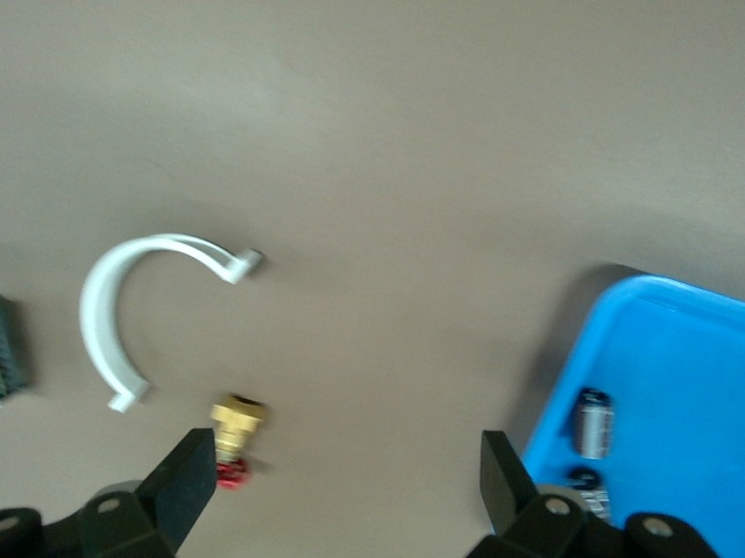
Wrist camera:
Input: If the dark electrolytic capacitor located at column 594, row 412 were pushed straight away from the white curved clip, which way would it move from the camera's view, right or left?
Output: right
Input: If something were placed exactly halfway between the dark electrolytic capacitor and the white curved clip, would it appear to the right of the dark electrolytic capacitor?
Output: no
